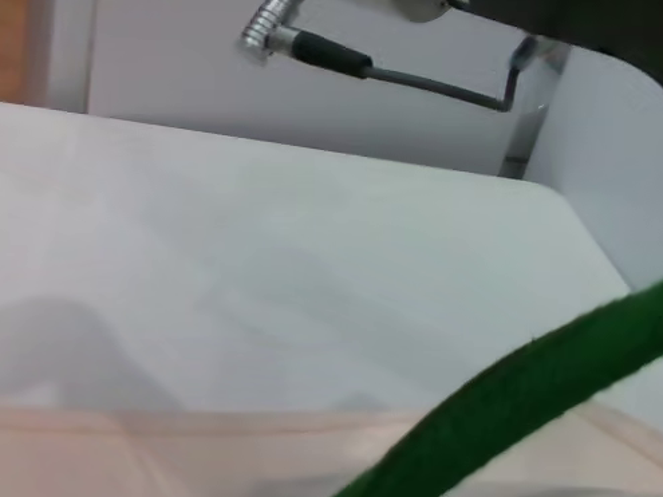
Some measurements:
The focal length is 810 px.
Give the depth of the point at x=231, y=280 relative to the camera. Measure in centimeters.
About 50 cm.
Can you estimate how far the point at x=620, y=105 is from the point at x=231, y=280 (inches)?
About 14 in.
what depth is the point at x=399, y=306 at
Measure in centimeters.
About 51 cm.
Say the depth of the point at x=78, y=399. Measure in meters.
About 0.39 m.
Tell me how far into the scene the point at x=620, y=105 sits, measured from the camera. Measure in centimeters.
About 64 cm.
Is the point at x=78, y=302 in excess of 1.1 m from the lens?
No.
